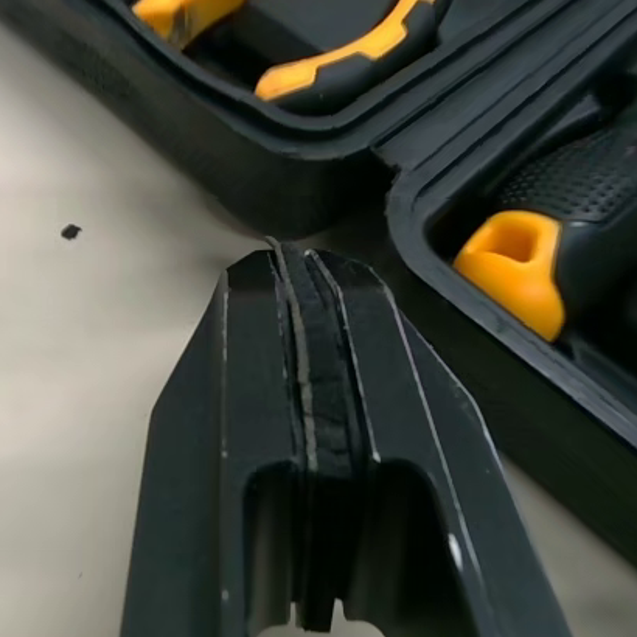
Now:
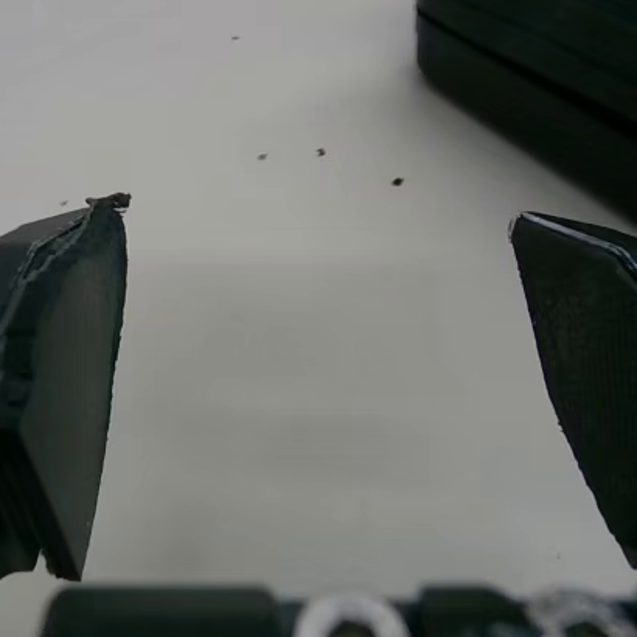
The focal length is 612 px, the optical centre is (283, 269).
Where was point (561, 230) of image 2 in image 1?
on the gripper
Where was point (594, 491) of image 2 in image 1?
on the gripper
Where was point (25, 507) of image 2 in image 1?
on the gripper
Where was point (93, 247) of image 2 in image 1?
on the gripper
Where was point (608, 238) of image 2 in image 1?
on the gripper
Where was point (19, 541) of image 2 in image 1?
on the gripper
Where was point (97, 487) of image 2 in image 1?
on the gripper
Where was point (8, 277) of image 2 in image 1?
on the gripper
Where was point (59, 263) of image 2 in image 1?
on the gripper
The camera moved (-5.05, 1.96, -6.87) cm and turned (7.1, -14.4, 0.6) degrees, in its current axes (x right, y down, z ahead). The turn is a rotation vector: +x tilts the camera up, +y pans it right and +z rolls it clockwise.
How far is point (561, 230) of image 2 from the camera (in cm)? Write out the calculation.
Match in image 1: it moves with the camera, so can't triangulate
Estimated depth: about 8.4 cm
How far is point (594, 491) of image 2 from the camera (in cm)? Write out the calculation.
Match in image 1: it moves with the camera, so can't triangulate
Estimated depth: about 7.6 cm
